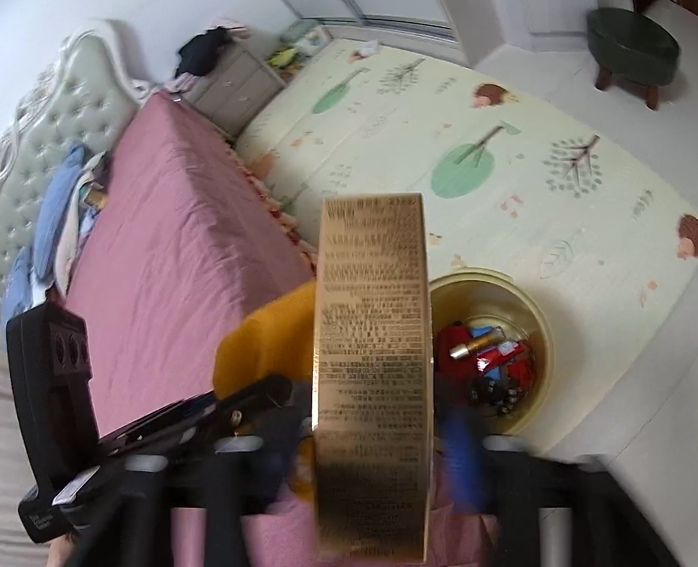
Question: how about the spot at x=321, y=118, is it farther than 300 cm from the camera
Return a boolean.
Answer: false

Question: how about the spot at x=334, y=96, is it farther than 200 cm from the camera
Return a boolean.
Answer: false

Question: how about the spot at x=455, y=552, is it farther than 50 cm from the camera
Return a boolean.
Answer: false

